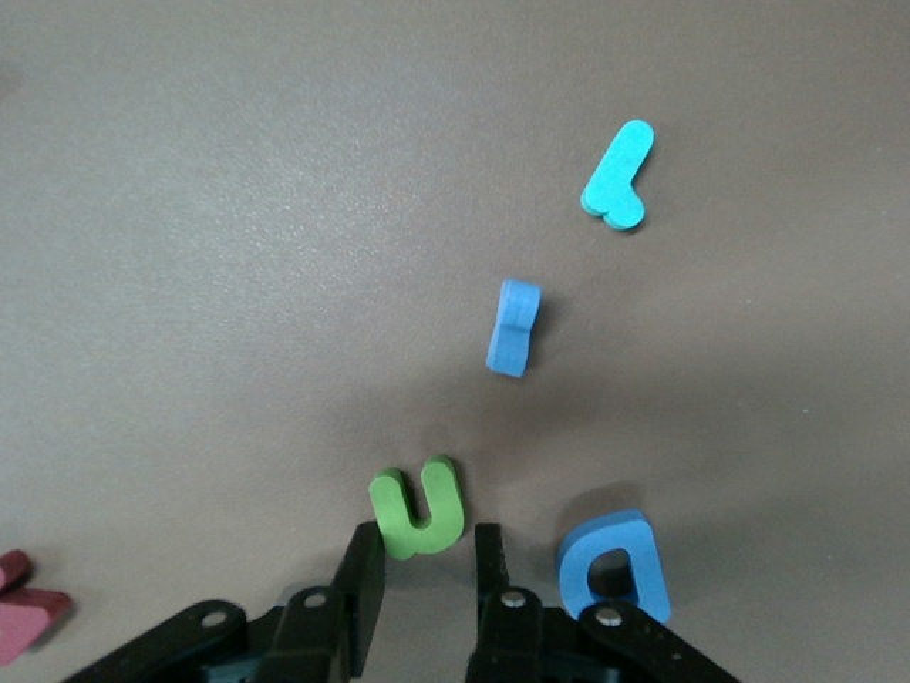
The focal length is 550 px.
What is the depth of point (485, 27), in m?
0.147
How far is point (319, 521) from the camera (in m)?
0.158
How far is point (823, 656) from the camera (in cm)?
15.9
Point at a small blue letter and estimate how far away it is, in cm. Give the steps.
Pixel: (514, 327)
Endpoints: (504, 375), (524, 282)
Size in the image = sqrt((524 - 504)^2 + (375 - 282)^2) = 95 px
Physical size: about 2.3 cm
Distance from the camera = focal length * physical size / size in the image = 550 * 2.3 / 95 = 13.3 cm
